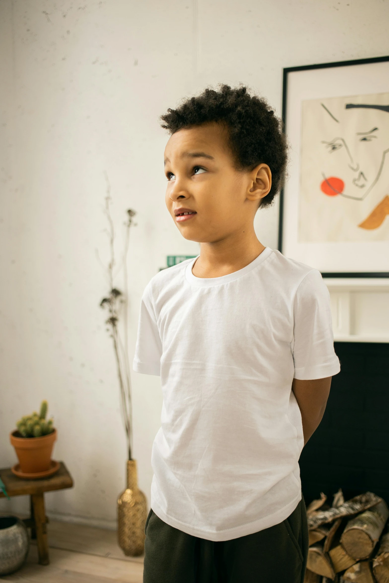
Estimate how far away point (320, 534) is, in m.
1.45
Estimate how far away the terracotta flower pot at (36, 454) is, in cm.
181.9
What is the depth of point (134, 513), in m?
1.77
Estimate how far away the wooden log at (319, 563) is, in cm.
142.3
